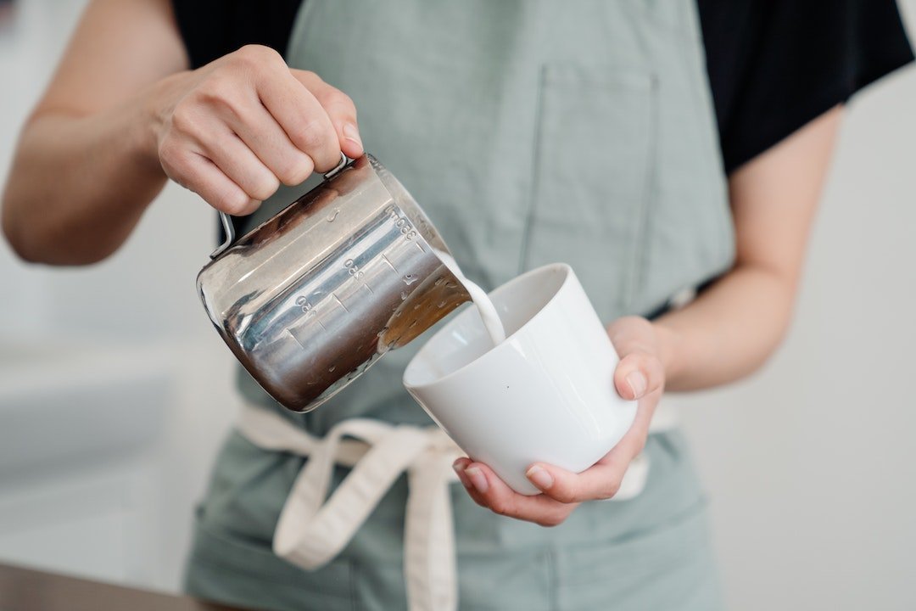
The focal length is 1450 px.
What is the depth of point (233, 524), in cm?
75.5
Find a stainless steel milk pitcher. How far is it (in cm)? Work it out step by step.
Position in the image: (329, 285)
Edges: (231, 349), (426, 217)
Apparent size = sqrt((426 - 231)**2 + (349 - 217)**2) = 235 px
Actual size ~ 9.0 cm
Distance = focal length * actual size / apparent size = 1450 * 9.0 / 235 = 55.5 cm
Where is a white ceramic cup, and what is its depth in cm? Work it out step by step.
Position in the image: (525, 380)
Edges: (404, 377), (634, 402)
Apparent size = sqrt((634 - 404)**2 + (402 - 377)**2) = 231 px
Actual size ~ 9.1 cm
Distance = focal length * actual size / apparent size = 1450 * 9.1 / 231 = 57.1 cm
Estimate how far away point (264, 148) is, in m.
0.543
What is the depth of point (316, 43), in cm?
73.5
